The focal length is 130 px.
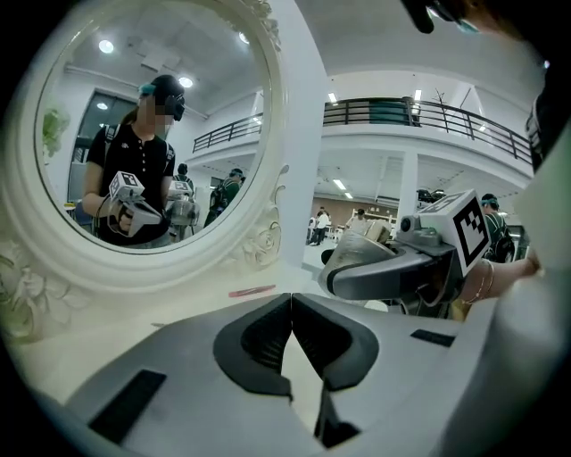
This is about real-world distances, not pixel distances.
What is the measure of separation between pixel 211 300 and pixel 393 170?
13.441 feet

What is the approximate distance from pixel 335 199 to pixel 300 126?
4.69m

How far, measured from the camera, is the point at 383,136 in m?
1.79

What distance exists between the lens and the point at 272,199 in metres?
0.36

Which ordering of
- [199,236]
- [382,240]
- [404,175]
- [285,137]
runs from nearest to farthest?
1. [382,240]
2. [199,236]
3. [285,137]
4. [404,175]

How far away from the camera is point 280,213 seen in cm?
44.0

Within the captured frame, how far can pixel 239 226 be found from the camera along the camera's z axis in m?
0.27

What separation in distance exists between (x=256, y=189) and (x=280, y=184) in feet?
0.30

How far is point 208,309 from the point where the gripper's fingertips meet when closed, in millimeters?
193

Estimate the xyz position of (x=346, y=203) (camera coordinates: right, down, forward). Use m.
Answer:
(2.129, -0.884, 4.597)

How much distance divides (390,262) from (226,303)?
0.27m

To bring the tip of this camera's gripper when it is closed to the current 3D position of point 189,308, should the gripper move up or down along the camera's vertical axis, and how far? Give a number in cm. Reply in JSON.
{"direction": "down", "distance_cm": 8.6}

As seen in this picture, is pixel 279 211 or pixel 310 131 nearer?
pixel 279 211

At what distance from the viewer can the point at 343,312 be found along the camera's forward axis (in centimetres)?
6.9

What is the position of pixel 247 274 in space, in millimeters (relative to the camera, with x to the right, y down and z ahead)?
(-104, 120, 333)

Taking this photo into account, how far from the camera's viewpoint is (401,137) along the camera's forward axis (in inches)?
64.44

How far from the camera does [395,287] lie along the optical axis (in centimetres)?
8.9

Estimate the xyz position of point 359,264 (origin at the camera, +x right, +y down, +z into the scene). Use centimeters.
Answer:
(6.4, 3.2, 10.9)

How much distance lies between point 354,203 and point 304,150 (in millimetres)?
4622

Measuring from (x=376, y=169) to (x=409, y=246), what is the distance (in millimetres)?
3863

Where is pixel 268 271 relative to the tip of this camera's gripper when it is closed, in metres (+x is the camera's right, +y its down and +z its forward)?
(-0.063, 0.075, 0.276)

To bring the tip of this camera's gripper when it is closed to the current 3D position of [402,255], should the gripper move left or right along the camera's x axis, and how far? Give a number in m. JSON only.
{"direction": "right", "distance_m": 0.104}

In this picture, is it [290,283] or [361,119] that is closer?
[290,283]

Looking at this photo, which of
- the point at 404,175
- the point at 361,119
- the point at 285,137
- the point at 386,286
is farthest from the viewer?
the point at 361,119

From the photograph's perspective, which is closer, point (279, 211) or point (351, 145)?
point (279, 211)

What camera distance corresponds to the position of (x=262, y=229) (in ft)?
1.14

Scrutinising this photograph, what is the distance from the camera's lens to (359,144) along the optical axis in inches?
79.80
